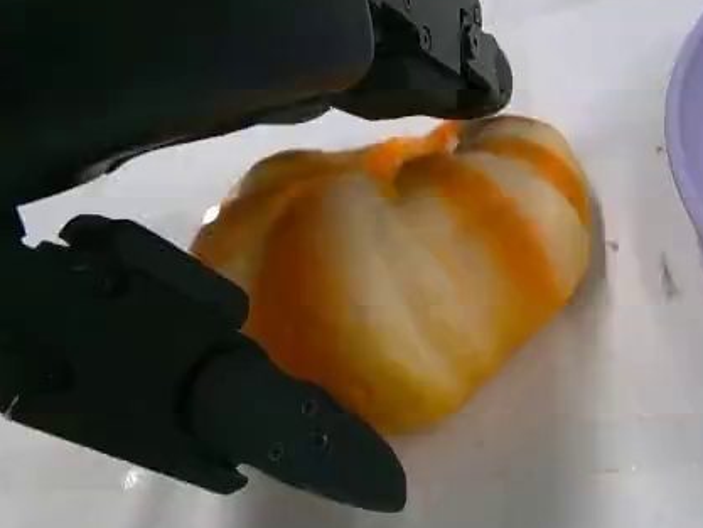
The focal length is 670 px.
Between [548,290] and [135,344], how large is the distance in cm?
9.4

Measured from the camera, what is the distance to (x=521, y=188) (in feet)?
0.491

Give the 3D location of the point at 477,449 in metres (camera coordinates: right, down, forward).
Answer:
(0.028, 0.042, 0.149)

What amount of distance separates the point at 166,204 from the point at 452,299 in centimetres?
15.5

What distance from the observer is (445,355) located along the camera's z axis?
13.9 centimetres

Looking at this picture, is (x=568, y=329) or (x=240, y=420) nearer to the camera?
(x=240, y=420)

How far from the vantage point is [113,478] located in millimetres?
182

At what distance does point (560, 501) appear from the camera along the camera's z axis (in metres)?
0.134

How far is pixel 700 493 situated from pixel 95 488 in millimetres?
149

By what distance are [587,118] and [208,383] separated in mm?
158

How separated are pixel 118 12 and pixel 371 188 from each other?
0.086 m

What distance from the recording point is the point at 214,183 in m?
0.258

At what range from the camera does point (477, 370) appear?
143 mm

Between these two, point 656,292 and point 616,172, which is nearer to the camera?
point 656,292

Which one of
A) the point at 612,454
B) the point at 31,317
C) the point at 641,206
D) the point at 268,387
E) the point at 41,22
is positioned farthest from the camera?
the point at 641,206

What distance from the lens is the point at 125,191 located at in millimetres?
279

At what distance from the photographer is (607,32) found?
0.230 metres

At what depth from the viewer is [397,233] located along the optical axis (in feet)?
0.462

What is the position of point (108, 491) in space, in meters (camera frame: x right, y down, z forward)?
(-0.064, 0.061, 0.180)

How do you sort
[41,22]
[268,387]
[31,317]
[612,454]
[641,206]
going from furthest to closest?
[641,206]
[612,454]
[268,387]
[31,317]
[41,22]

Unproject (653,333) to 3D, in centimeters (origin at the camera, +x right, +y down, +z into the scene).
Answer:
(7.0, 1.6, 15.0)

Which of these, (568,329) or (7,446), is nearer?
(568,329)

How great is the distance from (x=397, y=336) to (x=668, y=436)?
0.060 metres
